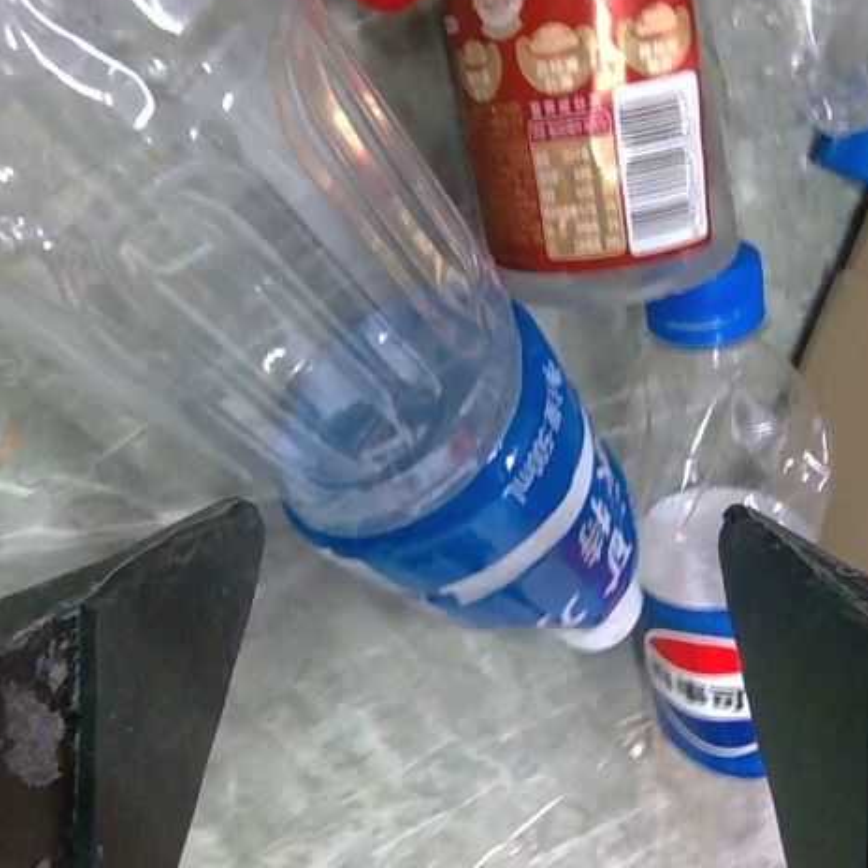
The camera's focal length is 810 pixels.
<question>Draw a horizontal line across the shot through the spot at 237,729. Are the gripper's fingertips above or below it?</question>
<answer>above</answer>
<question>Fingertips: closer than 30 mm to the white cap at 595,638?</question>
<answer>no</answer>
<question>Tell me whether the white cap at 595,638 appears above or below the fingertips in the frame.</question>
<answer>below</answer>
